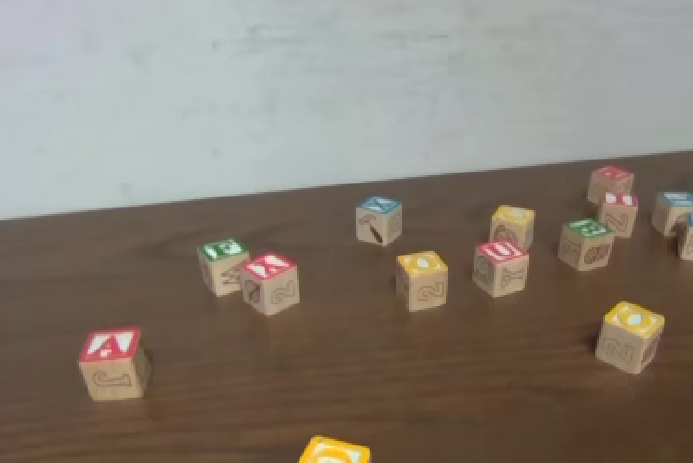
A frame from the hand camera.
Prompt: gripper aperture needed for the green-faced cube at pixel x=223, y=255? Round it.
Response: 3 centimetres.

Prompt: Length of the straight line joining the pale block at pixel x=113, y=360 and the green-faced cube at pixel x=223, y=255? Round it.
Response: 13 centimetres.

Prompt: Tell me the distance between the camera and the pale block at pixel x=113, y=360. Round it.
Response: 34 centimetres.

